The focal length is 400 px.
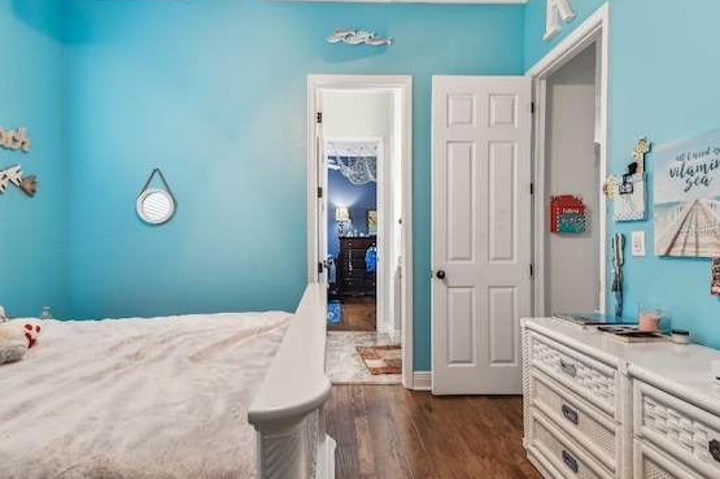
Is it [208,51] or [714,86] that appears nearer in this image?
[714,86]

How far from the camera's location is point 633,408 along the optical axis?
1378 millimetres

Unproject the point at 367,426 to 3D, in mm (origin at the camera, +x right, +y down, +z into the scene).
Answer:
(42, 1101, 2412)

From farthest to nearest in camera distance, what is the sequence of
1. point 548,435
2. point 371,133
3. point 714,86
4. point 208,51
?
point 371,133 > point 208,51 > point 548,435 > point 714,86

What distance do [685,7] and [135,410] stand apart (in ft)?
7.45

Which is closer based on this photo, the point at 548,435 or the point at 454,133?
the point at 548,435

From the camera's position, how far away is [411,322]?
3005mm

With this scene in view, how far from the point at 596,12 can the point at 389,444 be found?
251 cm

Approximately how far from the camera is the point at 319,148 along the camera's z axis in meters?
2.95

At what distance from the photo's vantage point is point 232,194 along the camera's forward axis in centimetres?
285

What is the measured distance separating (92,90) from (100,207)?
0.82 metres

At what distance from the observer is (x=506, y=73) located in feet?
9.79

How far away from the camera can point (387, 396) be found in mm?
2856

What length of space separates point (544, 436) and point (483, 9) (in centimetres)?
279

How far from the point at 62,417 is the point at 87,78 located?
8.87ft

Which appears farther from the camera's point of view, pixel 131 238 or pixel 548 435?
pixel 131 238

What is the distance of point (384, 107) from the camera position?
4.67 metres

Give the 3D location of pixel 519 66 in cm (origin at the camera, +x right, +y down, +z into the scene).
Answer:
(117, -127, 299)

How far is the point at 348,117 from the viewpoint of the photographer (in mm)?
4683

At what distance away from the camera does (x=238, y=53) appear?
2.81m

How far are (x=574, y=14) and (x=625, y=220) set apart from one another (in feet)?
4.12

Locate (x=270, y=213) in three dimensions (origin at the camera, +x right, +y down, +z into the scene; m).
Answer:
(-0.65, -0.19, 2.89)

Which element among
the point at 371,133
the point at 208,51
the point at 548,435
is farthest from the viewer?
the point at 371,133
